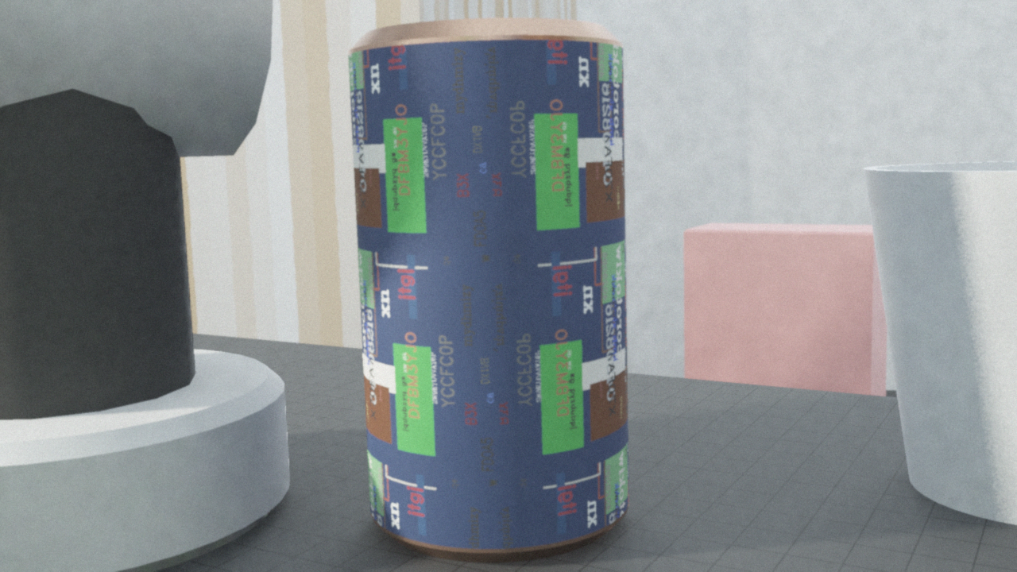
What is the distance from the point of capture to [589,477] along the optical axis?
23.6 centimetres

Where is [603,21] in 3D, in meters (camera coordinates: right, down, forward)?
(0.316, -0.882, 3.394)

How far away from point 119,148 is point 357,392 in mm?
182

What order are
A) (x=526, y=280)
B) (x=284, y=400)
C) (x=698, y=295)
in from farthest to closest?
1. (x=698, y=295)
2. (x=284, y=400)
3. (x=526, y=280)

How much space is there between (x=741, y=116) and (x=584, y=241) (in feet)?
10.925

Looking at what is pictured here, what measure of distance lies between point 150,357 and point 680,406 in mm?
192

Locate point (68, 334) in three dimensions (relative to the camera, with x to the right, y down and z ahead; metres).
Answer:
(-0.103, 0.011, 0.238)

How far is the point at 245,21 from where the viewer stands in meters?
0.247

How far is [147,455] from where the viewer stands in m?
0.228

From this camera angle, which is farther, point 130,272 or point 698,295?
point 698,295

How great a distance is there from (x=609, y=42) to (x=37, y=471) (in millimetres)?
156

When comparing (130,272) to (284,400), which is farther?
(284,400)

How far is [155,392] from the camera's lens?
0.254 m

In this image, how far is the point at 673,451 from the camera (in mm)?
315

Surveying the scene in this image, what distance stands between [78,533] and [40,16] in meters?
0.112

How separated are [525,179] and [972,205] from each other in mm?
104

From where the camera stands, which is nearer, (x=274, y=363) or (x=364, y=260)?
(x=364, y=260)

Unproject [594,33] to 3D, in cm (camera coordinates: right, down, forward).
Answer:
(1.9, -5.6, 22.7)

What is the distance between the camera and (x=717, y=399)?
1.237 feet

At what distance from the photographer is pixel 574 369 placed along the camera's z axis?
23.0 centimetres

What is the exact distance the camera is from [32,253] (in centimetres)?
23.3

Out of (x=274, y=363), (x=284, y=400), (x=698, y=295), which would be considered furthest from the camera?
(x=698, y=295)

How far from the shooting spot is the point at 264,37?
0.251m
